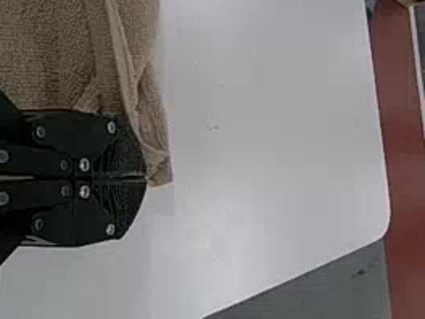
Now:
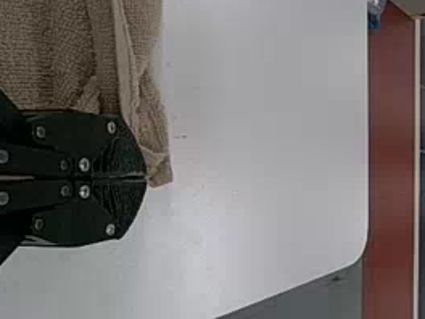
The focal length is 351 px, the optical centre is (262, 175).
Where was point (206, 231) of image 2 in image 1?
[243, 214]
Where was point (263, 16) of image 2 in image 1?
[270, 14]
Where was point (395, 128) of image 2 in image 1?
[401, 116]
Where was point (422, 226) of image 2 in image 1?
out of view
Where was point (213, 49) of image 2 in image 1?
[229, 47]
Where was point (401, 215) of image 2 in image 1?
[418, 202]
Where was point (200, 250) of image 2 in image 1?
[239, 232]
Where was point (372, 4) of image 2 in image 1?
out of view
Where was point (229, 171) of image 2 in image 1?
[256, 158]
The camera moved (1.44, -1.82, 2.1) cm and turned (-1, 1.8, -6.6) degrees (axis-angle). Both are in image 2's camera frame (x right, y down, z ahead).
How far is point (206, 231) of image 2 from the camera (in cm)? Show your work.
Match in image 1: (243, 214)
Lens distortion: small
Without the rotation = (243, 214) rotated by (1, -1.8, 6.6) degrees = (228, 205)
Parallax in y = 205 − 231 = -26 px
Pixels from centre = 205 − 175 = 30 px
Depth = (focal length × move down − pixels from centre × move ahead) ÷ parallax = (351 × (-1.82) − 30 × 2.1) ÷ (-26) = (-638.82 − 63) ÷ (-26) = -701.82 ÷ (-26) = 27.0 cm
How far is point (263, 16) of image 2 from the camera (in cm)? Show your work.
Match in image 1: (270, 14)
Lens distortion: small
Without the rotation = (270, 14) rotated by (1, -1.8, 6.6) degrees = (278, 8)
Parallax in x = 278 − 263 = 15 px
Pixels from centre = 278 − 262 = 16 px
Depth = (focal length × move right − pixels from centre × move ahead) ÷ parallax = (351 × 1.44 − 16 × 2.1) ÷ 15 = (505.44 − 33.6) ÷ 15 = 471.84 ÷ 15 = 31.5 cm
